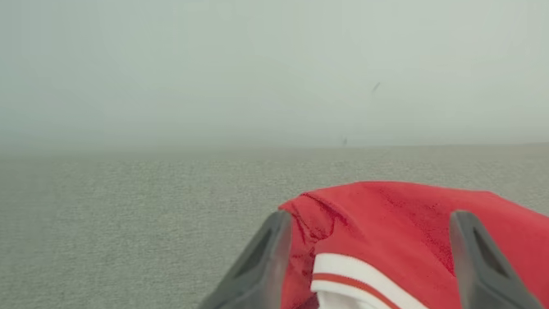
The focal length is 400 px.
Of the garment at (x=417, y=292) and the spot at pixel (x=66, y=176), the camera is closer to the garment at (x=417, y=292).
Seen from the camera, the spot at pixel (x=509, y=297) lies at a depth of 6.5 cm.
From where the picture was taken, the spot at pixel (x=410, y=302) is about 15.7 cm away.
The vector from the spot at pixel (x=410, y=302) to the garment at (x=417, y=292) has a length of 0.7 cm.
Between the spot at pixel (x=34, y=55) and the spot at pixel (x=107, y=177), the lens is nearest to the spot at pixel (x=107, y=177).
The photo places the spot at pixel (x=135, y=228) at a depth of 28.3 cm.
